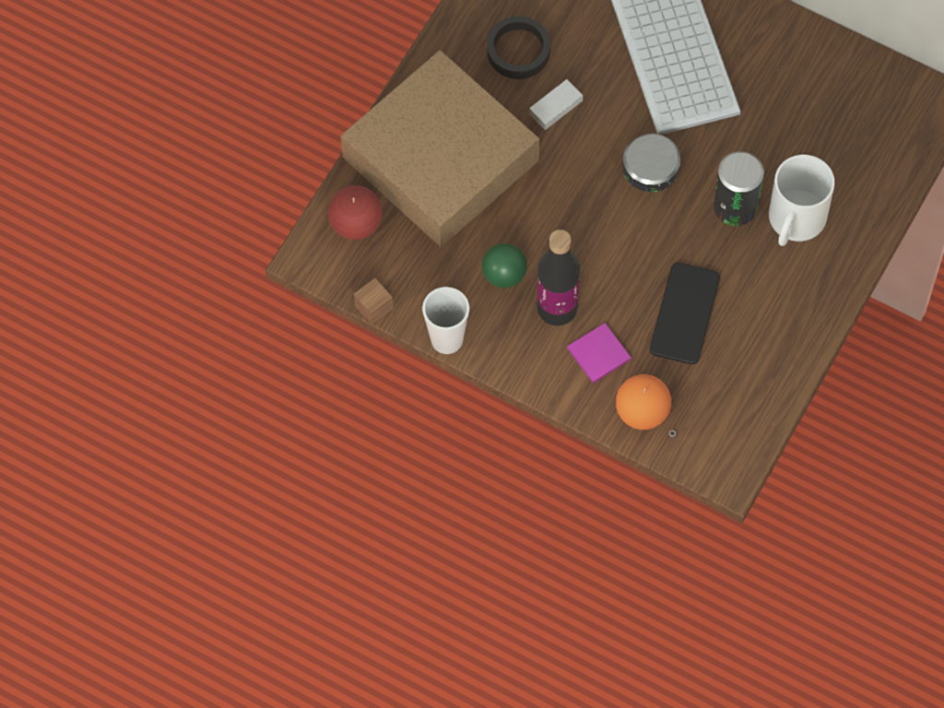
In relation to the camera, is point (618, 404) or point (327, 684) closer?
point (618, 404)

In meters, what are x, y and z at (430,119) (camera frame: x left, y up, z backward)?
(0.061, 0.349, -4.611)

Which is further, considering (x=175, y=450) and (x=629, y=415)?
(x=175, y=450)

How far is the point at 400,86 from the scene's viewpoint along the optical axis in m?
4.634

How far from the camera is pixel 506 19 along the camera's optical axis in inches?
186.33

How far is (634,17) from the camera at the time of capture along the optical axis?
4.740 m

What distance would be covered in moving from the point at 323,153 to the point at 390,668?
3.234 feet

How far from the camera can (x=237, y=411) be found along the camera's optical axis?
5.417 meters

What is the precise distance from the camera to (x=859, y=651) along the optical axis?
5.232 metres

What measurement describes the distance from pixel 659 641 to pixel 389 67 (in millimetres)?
1201

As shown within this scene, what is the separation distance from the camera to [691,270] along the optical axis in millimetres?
4579

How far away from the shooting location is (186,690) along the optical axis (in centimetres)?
521.4

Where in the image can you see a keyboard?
(677, 63)

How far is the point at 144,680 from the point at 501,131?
4.041 feet

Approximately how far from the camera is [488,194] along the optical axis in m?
4.597

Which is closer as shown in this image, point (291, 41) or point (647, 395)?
point (647, 395)

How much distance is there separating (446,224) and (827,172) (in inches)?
22.18

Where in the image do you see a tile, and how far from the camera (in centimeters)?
(598,353), 452.7 centimeters

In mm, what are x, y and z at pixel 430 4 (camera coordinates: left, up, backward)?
(78, 648, -5740)
